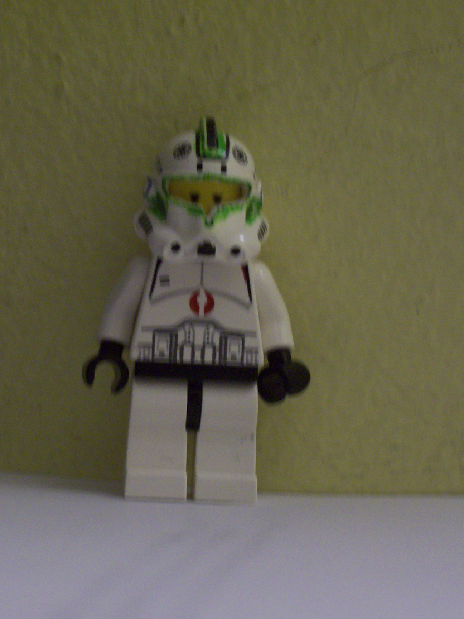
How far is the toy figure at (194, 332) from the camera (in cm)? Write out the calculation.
Endpoints: (248, 149), (129, 496)
Physical span ≈ 4.5 cm
Span in pixels = √((248 − 129)² + (496 − 149)²) = 367 px
Focal length ≈ 1550 px
Depth = focal length × physical span / span in pixels = 1550 × 4.5 / 367 = 19.0 cm
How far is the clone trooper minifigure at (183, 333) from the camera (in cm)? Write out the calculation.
Endpoints: (246, 148), (127, 497)
Physical span ≈ 4.5 cm
Span in pixels = √((246 − 127)² + (497 − 148)²) = 369 px
Depth = focal length × physical span / span in pixels = 1550 × 4.5 / 369 = 18.9 cm
